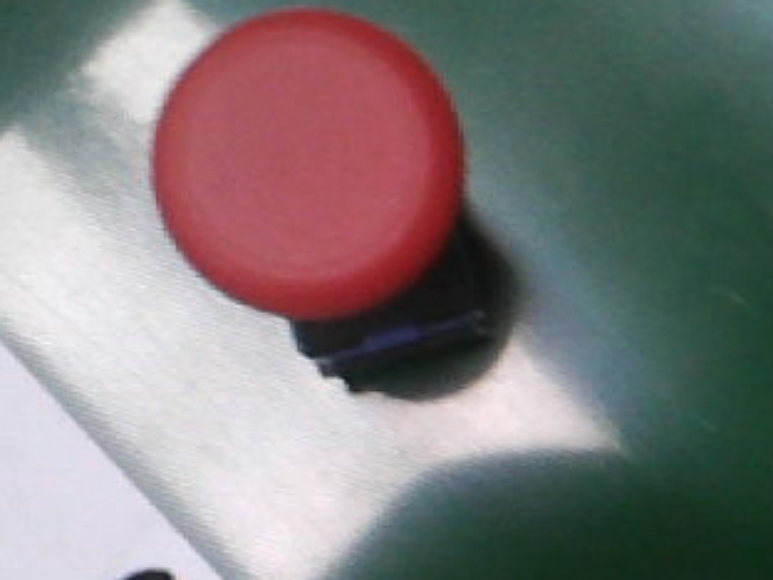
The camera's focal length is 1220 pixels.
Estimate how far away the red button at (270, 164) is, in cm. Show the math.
Physical span ≈ 3.5 cm
Edges: (154, 164), (462, 164)
Span in pixels = 462 − 154 = 308 px
Distance = focal length × physical span ÷ span in pixels = 1220 × 3.5 ÷ 308 = 13.9 cm
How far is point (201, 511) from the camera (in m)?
0.21
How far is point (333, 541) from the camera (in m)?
0.21
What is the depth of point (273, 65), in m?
0.14
